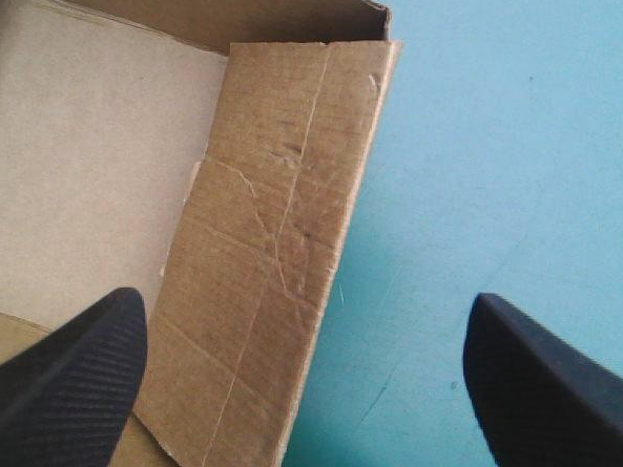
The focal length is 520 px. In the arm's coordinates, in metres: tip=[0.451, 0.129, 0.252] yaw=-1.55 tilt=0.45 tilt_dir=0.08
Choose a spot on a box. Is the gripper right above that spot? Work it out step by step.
Box: at (171, 118)
Going straight down, the gripper lands at: (308, 300)
Error right in the image ≈ -0.078 m
Error up in the image ≈ 0.086 m
Image right, in the arm's axes = (cos(yaw), sin(yaw)) = (cos(-1.55), sin(-1.55)) = (0.021, -1.000)
Image up, in the arm's axes = (-sin(yaw), cos(yaw)) = (1.000, 0.021)
Move = error right × image right + error up × image up = -0.078 × (0.021, -1.000) + 0.086 × (1.000, 0.021) = (0.084, 0.080) m
Target = tip + move = (0.451, 0.129) + (0.084, 0.080) = (0.535, 0.209) m
Length of the move = √(0.084² + 0.080²) = 0.116 m
Lined up (within 0.02 m)? 0.116 ≥ 0.02, so no
